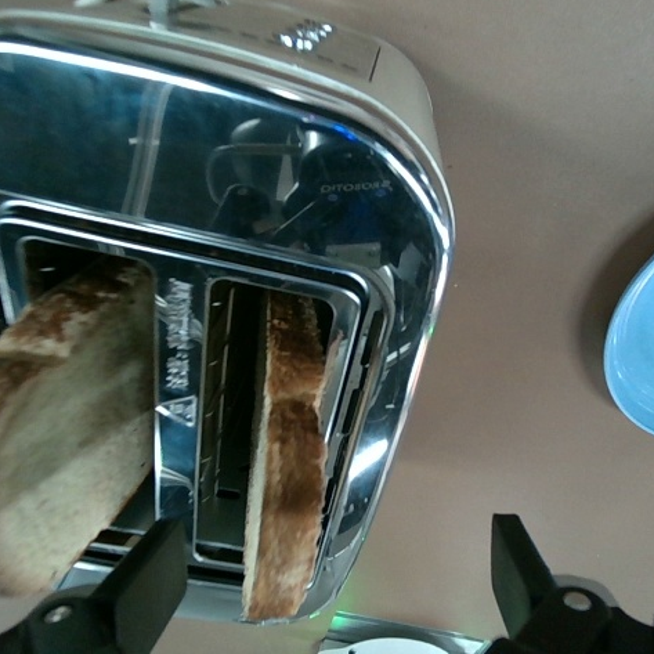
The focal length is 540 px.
Question: Which is nearer the fingertip pads, the toaster or the bread slice at pixel 40,425?
Options: the toaster | the bread slice
Answer: the bread slice

